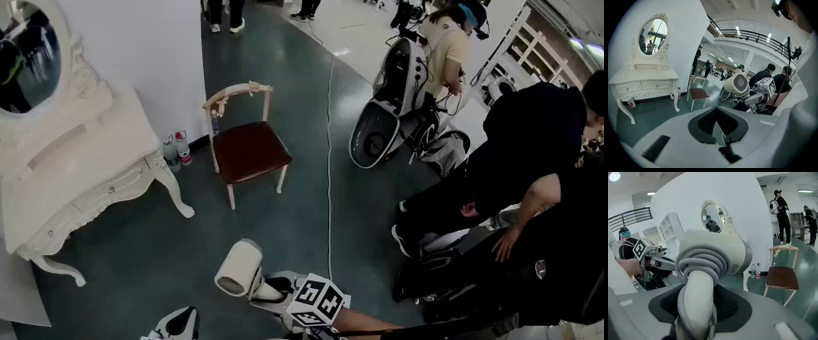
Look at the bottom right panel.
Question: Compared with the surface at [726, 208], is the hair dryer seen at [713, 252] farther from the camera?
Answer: No.

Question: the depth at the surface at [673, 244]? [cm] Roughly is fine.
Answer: Around 193 centimeters.

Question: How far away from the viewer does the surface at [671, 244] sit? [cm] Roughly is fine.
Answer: Around 190 centimeters.

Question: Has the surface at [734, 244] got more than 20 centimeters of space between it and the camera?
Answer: No.

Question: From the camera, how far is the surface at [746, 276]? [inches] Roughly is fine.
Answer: Around 33 inches.

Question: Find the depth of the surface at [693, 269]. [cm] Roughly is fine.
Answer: Around 8 centimeters.

